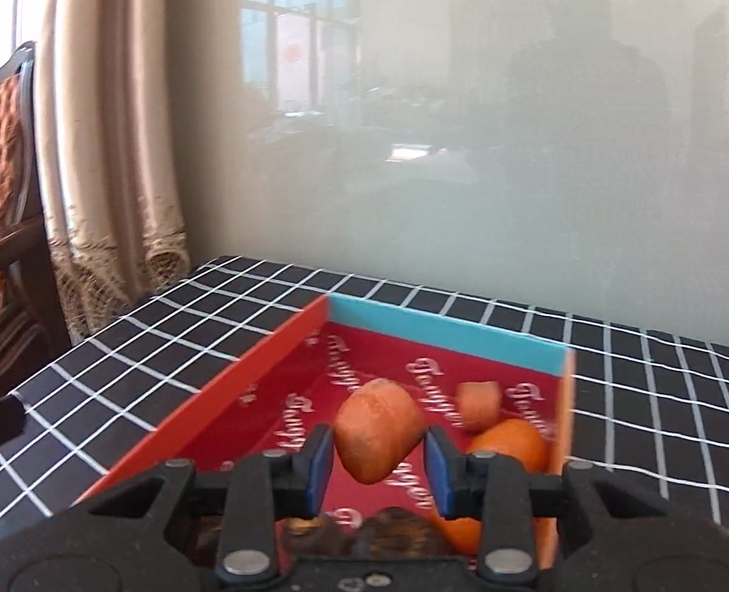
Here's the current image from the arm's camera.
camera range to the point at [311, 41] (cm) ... 45.1
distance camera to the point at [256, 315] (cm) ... 40.0
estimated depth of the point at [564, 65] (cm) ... 35.4
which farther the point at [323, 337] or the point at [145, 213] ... point at [145, 213]
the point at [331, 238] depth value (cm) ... 53.7
